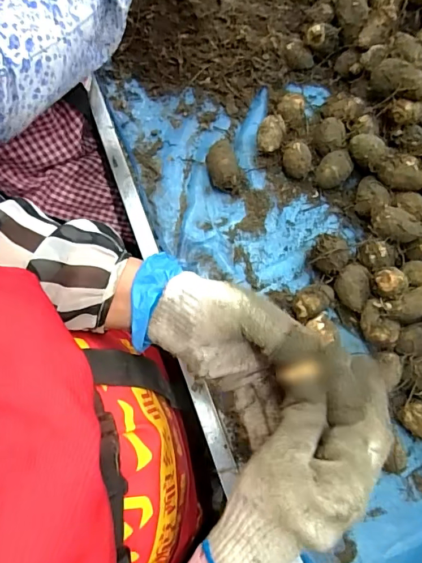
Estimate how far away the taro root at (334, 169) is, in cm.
53.6
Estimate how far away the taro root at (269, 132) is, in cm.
54.8
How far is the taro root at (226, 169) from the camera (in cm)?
53.8
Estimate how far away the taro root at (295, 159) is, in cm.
53.9
